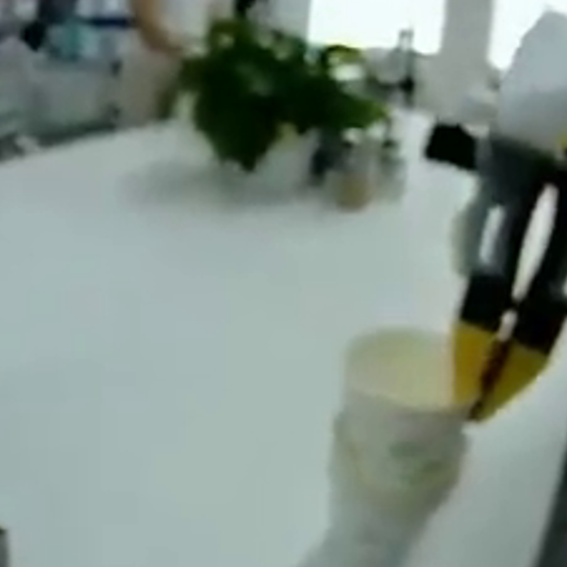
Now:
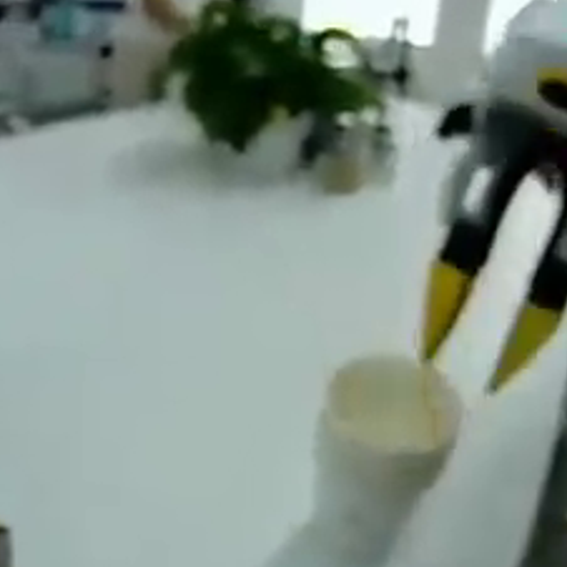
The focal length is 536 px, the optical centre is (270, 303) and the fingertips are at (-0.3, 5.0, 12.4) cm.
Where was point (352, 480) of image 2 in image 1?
[366, 497]
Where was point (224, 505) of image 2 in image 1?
[239, 525]
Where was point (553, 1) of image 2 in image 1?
[563, 19]
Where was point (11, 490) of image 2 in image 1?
[20, 505]
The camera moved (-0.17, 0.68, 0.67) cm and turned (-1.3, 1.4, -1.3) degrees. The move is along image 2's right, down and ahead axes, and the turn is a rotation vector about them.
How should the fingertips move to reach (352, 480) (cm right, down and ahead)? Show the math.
Same point in image 1: (366, 497)
Lens distortion: too large to triangulate
Depth: about 25.5 cm
Right of the camera: about 4.1 cm
Down from the camera: about 8.8 cm
From the fingertips = (right, down, depth) - fingertips = (4.1, 8.8, 25.5) - (-0.3, 5.0, 12.4) = (4.4, 3.8, 13.1) cm
Is that point where the fingertips would close? no
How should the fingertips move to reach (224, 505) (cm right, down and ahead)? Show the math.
Same point in image 1: (239, 525)
Lens distortion: too large to triangulate
Depth: about 32.9 cm
Right of the camera: about -3.0 cm
Down from the camera: about 13.1 cm
From the fingertips = (right, down, depth) - fingertips = (-3.0, 13.1, 32.9) - (-0.3, 5.0, 12.4) = (-2.7, 8.1, 20.5) cm
Is that point where the fingertips would close? no
